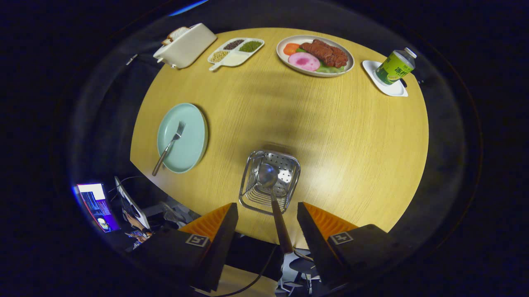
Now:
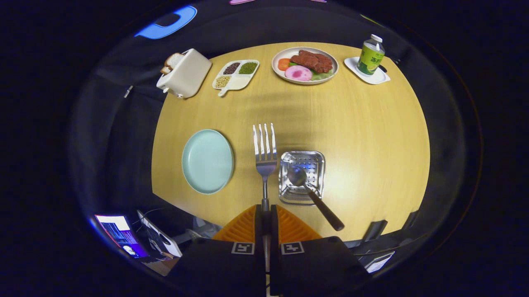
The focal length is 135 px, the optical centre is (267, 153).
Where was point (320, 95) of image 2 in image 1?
[322, 90]
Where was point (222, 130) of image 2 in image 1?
[203, 106]
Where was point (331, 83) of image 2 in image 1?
[339, 80]
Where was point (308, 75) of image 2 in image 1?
[314, 65]
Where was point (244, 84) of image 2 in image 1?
[239, 62]
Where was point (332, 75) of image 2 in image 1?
[343, 72]
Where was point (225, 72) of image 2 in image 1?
[225, 47]
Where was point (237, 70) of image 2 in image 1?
[238, 47]
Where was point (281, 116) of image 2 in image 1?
[269, 102]
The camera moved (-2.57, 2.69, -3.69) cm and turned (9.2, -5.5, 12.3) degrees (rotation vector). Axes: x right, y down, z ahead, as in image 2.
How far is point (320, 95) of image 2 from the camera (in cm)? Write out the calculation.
Match in image 1: (322, 90)
Lens distortion: too large to triangulate
Estimated depth ≈ 30.8 cm
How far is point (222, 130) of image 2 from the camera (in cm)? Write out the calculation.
Match in image 1: (203, 106)
Lens distortion: too large to triangulate
Estimated depth ≈ 38.6 cm
